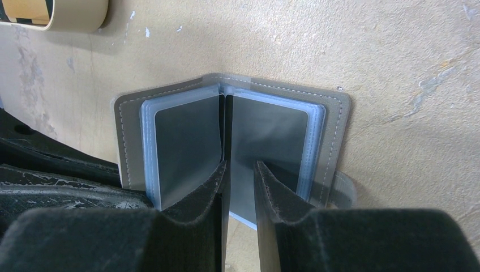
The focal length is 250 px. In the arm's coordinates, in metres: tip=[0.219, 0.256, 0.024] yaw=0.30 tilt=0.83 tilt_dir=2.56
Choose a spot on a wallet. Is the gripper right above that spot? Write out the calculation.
Wallet: at (237, 119)
Where the gripper would land: (251, 160)
Offset right in the image: about -0.010 m
Offset up in the image: about 0.026 m
Image right, in the arm's axes = (cos(yaw), sin(yaw)) = (cos(0.30), sin(0.30)) = (0.955, 0.296)
Image up, in the arm's axes = (-sin(yaw), cos(yaw)) = (-0.296, 0.955)
Move = offset right * image right + offset up * image up = -0.010 * (0.955, 0.296) + 0.026 * (-0.296, 0.955) = (-0.017, 0.022) m
Goal = tip + move = (0.219, 0.256) + (-0.017, 0.022) = (0.202, 0.278) m
Length of the move = sqrt((-0.017)^2 + 0.022^2) = 0.028 m
Lined up (within 0.02 m)? 0.028 >= 0.02, so no
